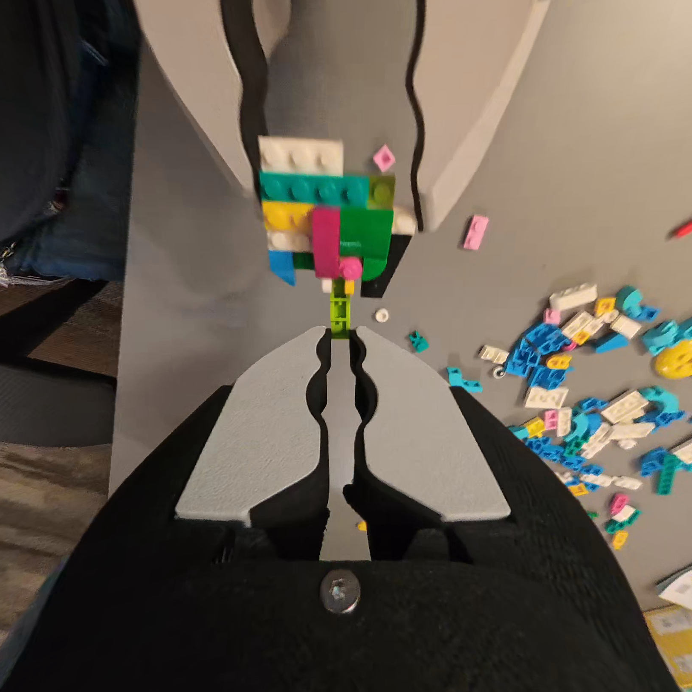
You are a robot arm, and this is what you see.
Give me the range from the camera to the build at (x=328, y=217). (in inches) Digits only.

4.1

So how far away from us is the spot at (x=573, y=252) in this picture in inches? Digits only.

7.6

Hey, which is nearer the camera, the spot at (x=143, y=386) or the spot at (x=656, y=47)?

spot at (x=656, y=47)

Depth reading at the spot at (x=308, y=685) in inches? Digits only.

1.6

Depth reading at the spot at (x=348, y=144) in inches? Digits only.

6.7

